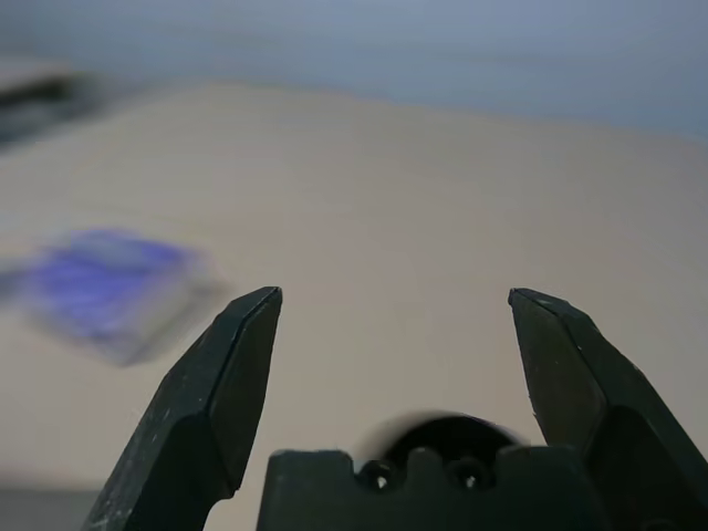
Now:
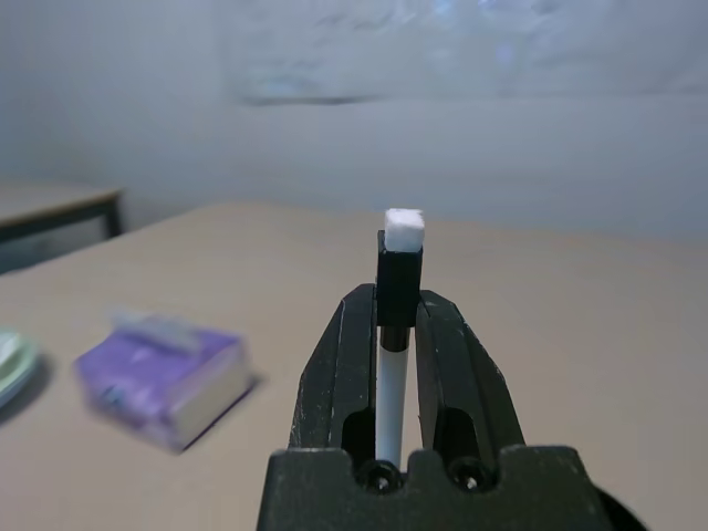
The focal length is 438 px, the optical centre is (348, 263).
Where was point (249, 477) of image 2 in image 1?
hidden
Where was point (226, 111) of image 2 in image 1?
out of view
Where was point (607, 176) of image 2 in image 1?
[604, 57]
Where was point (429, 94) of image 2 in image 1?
out of view
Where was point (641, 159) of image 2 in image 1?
[642, 37]
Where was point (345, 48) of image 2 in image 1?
out of view
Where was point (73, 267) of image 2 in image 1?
[19, 168]
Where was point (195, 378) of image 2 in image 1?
[139, 295]
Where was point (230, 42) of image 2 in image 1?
out of view
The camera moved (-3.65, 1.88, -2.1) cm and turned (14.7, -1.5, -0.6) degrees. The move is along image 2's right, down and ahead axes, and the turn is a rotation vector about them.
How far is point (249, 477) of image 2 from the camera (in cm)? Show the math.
Same point in image 1: hidden, so can't triangulate
Estimated depth ~ 33.5 cm
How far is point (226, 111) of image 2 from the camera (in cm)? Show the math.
Same point in image 1: out of view, so can't triangulate
Estimated depth ~ 163.0 cm
